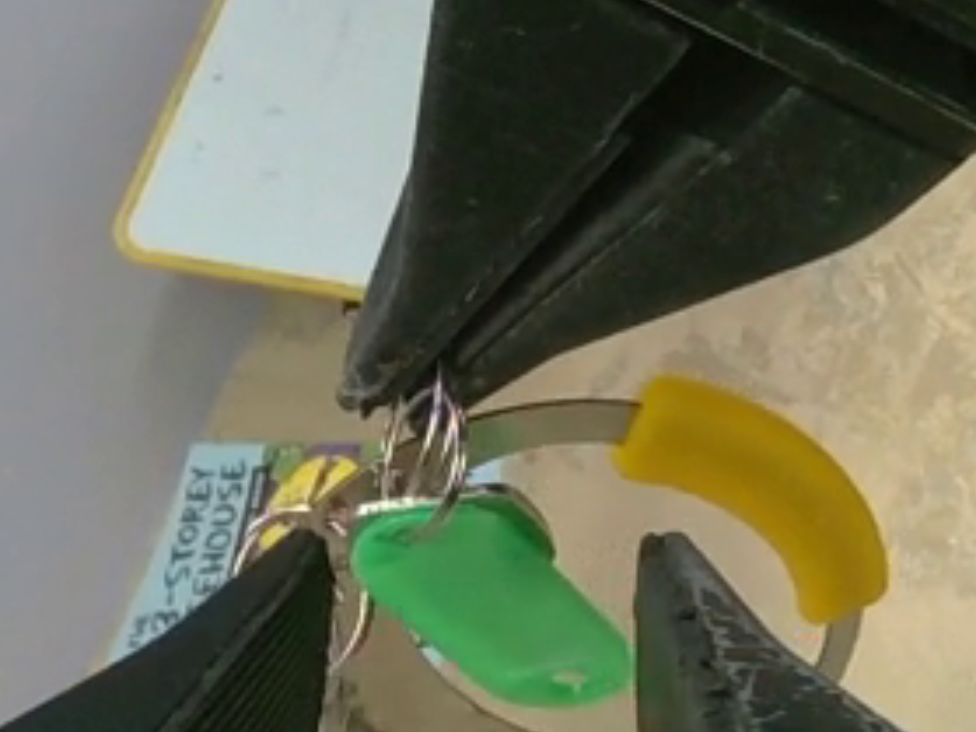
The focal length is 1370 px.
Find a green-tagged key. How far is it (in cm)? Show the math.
Pixel: (467, 579)
Edges: (410, 506), (580, 701)
Size in pixels = √((580 - 410)² + (701 - 506)²) = 259 px
Physical size ≈ 3.3 cm
Distance from the camera = focal length · physical size / size in pixels = 1370 · 3.3 / 259 = 17.5 cm
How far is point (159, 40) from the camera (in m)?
0.777
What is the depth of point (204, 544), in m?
0.675
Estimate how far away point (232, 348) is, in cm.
80.1
